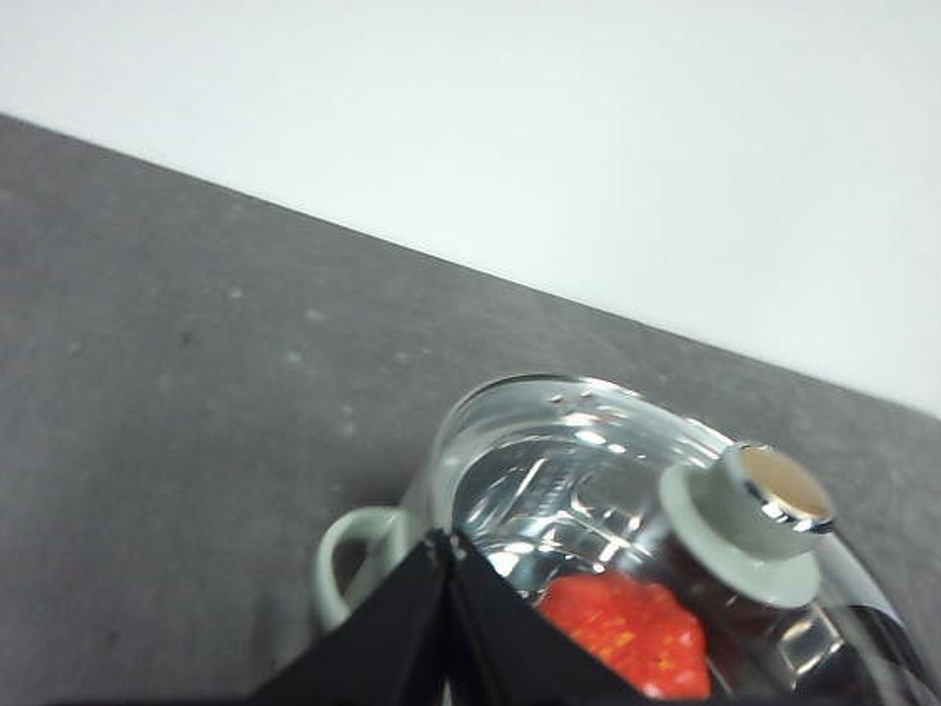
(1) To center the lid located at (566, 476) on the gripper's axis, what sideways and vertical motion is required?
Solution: right: 2.4 inches, down: 3.9 inches
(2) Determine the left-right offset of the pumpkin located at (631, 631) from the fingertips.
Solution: right: 3.0 inches
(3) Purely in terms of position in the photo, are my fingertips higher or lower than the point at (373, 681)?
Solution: higher
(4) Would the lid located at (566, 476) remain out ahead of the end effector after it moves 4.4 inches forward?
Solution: yes
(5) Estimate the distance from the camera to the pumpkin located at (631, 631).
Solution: roughly 12.3 inches
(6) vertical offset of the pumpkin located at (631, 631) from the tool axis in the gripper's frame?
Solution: down: 5.0 inches
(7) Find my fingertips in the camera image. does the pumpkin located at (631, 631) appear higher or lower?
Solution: lower
